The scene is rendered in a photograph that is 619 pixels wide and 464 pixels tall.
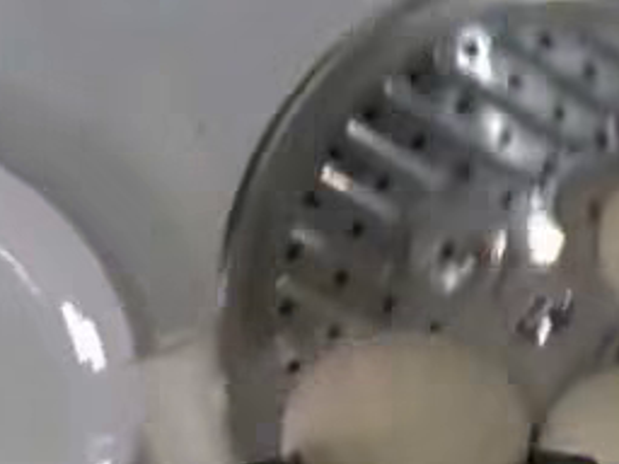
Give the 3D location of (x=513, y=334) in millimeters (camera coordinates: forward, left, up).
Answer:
(372, -98, -49)

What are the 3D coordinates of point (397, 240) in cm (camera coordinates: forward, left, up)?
(36.3, -4.1, -0.4)

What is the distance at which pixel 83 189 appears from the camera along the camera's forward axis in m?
0.491

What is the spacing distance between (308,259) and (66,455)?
0.241 meters

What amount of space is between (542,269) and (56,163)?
288 millimetres

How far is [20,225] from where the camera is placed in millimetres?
473

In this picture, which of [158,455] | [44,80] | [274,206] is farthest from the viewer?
[44,80]

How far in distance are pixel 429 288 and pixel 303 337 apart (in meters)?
0.062

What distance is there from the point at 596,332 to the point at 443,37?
0.517 feet

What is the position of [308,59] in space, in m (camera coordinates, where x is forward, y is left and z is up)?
(0.493, -0.001, 0.103)

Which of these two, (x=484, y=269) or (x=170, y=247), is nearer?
(x=484, y=269)

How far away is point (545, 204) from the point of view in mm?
368

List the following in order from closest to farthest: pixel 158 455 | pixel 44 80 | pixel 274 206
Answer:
pixel 158 455 < pixel 274 206 < pixel 44 80

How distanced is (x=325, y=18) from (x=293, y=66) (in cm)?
3.4

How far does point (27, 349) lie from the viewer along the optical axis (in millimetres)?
494

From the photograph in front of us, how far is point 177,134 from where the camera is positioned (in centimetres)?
49.1

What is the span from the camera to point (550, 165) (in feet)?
1.202

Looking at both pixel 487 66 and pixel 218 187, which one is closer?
pixel 487 66

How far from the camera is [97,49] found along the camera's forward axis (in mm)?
483

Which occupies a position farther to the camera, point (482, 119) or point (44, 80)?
point (44, 80)

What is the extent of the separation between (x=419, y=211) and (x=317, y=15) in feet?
0.589

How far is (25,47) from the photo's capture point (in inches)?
18.90

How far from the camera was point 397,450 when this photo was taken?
0.220 m
